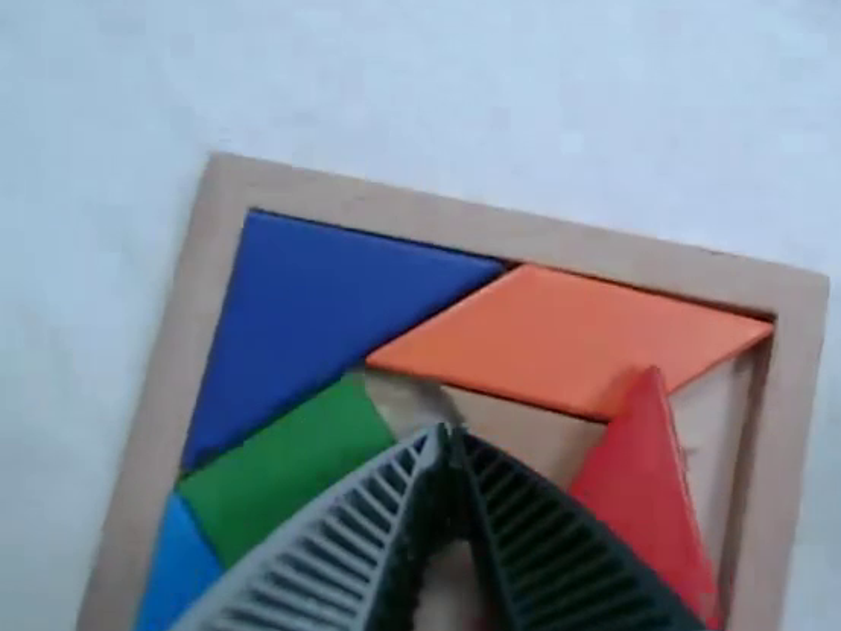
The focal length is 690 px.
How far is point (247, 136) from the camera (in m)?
0.143
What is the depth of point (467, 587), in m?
0.126
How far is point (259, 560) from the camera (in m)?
0.090
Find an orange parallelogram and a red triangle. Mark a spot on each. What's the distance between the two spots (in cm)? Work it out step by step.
Orange parallelogram: pixel (569, 342), depth ≈ 13.3 cm
Red triangle: pixel (648, 479), depth ≈ 11.9 cm
Offset in the image plane ≈ 2.6 cm
Depth offset = 13.3 - 11.9 = 1.4 cm
Straight-line distance = √(offset in the image plane² + depth offset²) = √(2.6² + 1.4²) = 3.0 cm
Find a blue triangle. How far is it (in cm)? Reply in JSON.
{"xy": [318, 318], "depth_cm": 13.3}
